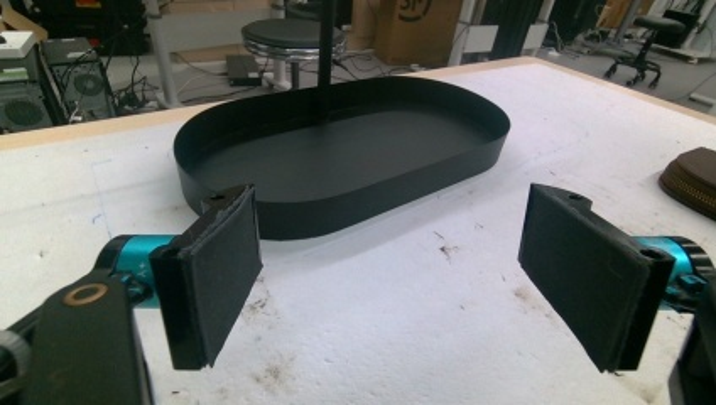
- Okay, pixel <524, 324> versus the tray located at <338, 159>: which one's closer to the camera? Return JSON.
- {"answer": "pixel <524, 324>"}
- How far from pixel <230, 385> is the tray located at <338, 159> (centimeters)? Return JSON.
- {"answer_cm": 19.4}
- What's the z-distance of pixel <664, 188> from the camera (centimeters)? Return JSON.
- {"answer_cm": 32.3}
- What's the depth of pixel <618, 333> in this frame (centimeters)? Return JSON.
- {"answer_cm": 7.0}
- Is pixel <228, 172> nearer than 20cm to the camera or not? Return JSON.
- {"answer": false}
